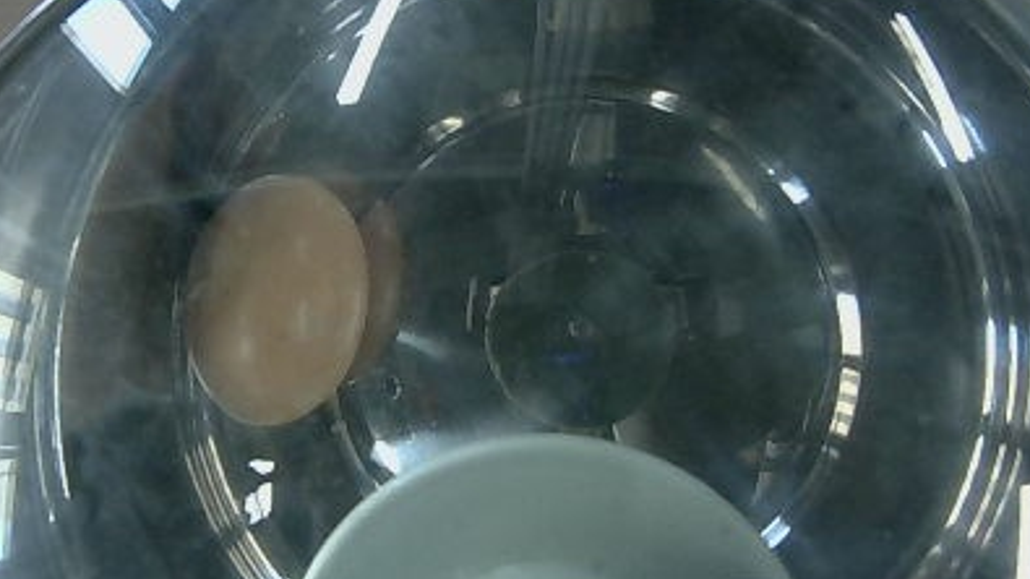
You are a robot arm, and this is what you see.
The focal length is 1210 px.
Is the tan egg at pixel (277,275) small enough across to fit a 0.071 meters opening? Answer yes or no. Yes
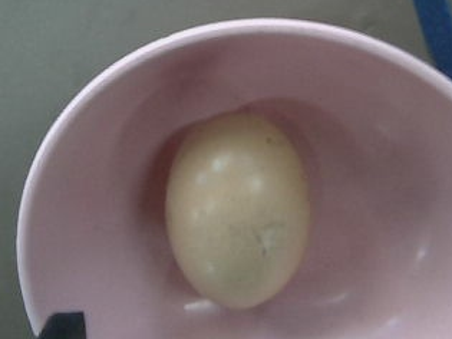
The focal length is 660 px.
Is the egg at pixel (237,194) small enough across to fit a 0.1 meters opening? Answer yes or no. Yes
